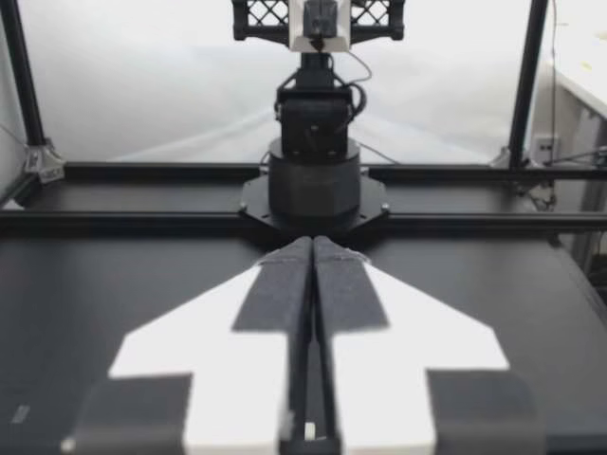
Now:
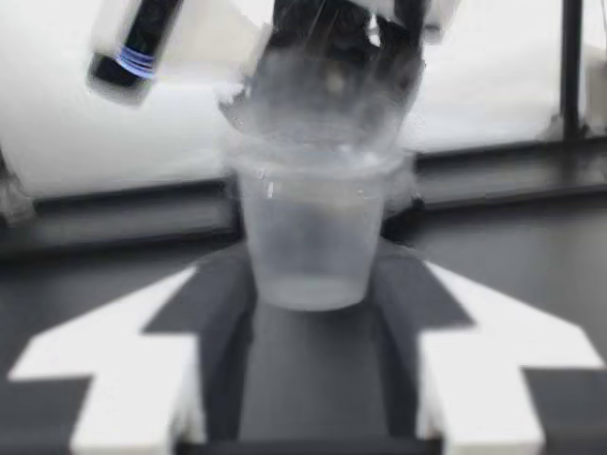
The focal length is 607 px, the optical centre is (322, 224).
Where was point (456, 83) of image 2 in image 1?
[430, 105]
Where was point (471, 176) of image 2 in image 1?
[431, 192]
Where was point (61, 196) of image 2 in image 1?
[86, 162]
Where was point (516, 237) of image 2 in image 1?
[456, 250]
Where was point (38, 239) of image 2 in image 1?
[75, 202]
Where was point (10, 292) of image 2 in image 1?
[58, 246]
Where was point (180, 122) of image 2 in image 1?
[192, 107]
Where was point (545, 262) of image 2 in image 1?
[473, 272]
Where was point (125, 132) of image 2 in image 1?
[143, 109]
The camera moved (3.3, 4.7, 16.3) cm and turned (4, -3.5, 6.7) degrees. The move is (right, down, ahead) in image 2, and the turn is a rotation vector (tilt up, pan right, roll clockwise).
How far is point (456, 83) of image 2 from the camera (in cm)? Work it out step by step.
In image 1: (430, 105)
Lens distortion: small
Without the rotation = (430, 105) rotated by (-4, 3.5, -6.7) degrees = (455, 133)
Parallax in y = 133 - 83 = 50 px
Pixels from centre = 133 - 224 = -91 px
Depth = (focal length * move down - pixels from centre * move ahead) / parallax = (607 * 4.7 - (-91) * 16.3) / 50 = (2852.9 - (-1483.3)) / 50 = 4336.2 / 50 = 86.7 cm
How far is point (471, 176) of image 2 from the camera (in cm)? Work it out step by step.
In image 1: (431, 192)
Lens distortion: small
Without the rotation = (431, 192) rotated by (-4, 3.5, -6.7) degrees = (467, 219)
Parallax in y = 219 - 176 = 43 px
Pixels from centre = 219 - 224 = -5 px
Depth = (focal length * move down - pixels from centre * move ahead) / parallax = (607 * 4.7 - (-5) * 16.3) / 43 = (2852.9 - (-81.5)) / 43 = 2934.4 / 43 = 68.2 cm
